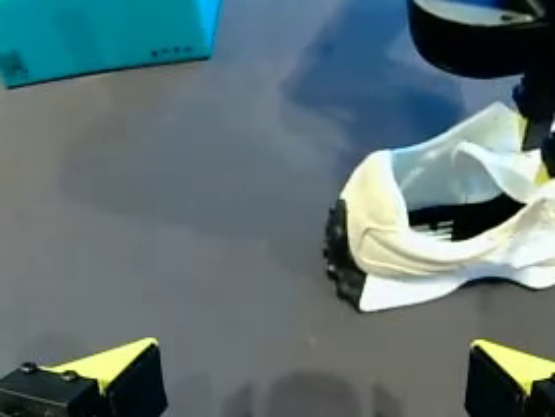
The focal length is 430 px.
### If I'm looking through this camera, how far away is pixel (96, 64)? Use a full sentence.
From the viewpoint of this photo, pixel (96, 64) is 477 millimeters away.

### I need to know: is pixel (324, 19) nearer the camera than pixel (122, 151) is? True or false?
false

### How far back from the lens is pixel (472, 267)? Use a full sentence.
The camera sees pixel (472, 267) at a depth of 277 millimeters.

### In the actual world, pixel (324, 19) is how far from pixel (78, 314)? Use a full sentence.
The 3D distance between pixel (324, 19) and pixel (78, 314) comes to 441 millimeters.

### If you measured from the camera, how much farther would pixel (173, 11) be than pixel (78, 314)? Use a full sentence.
Relative to the camera, pixel (173, 11) is deeper than pixel (78, 314) by 89 millimeters.

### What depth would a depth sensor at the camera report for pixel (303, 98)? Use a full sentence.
The estimated depth of pixel (303, 98) from the camera is 436 millimeters.

